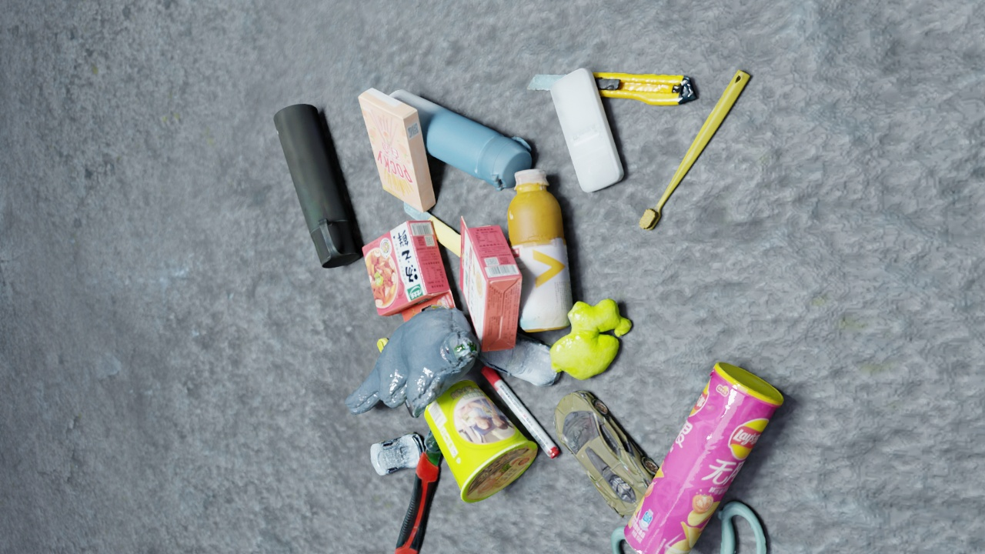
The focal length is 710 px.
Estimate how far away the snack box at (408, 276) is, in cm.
96.7
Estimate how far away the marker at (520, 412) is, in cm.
89.4
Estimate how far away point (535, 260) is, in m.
0.801
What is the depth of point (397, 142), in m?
0.912
